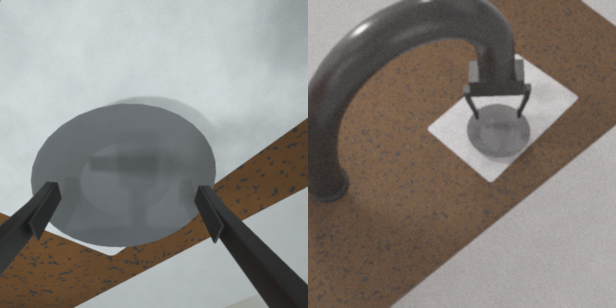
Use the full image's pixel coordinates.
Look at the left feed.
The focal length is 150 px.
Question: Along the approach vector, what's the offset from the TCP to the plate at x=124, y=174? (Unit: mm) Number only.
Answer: 36

